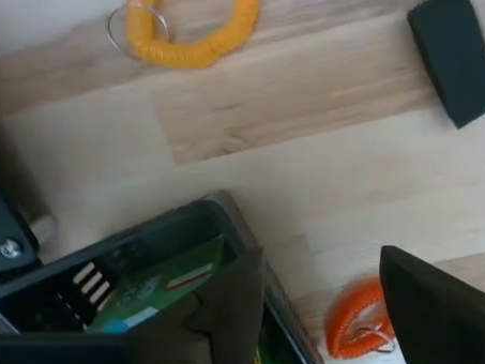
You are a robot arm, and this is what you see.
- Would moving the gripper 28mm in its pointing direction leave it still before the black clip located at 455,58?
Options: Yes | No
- Yes
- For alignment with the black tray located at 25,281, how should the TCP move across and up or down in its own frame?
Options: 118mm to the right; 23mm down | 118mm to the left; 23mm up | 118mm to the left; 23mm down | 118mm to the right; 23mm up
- 118mm to the left; 23mm down
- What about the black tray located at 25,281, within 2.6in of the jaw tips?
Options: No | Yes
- No
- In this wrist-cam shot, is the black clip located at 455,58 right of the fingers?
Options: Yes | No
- Yes
